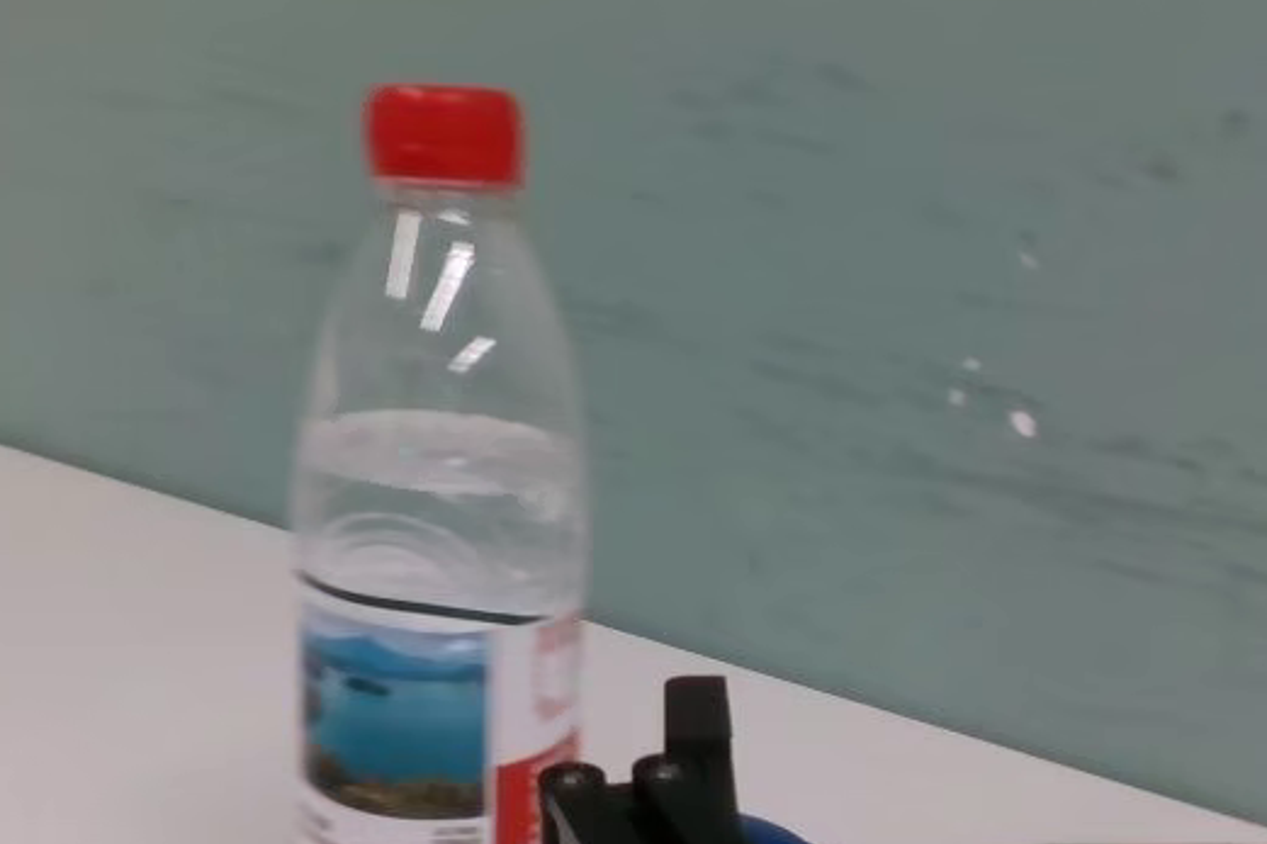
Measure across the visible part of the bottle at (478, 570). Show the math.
True size: about 6.0 cm
Endpoints: (300, 570), (584, 570)
Size in the image = 584 - 300 = 284 px
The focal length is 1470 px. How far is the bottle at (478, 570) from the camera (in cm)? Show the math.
Distance = focal length * true size / size in the image = 1470 * 6.0 / 284 = 31.1 cm
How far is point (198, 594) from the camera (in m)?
0.659
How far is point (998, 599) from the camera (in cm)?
55.8
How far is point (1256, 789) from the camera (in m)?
0.519
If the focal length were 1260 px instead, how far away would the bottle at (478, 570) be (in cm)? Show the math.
Distance = focal length * true size / size in the image = 1260 * 6.0 / 284 = 26.6 cm
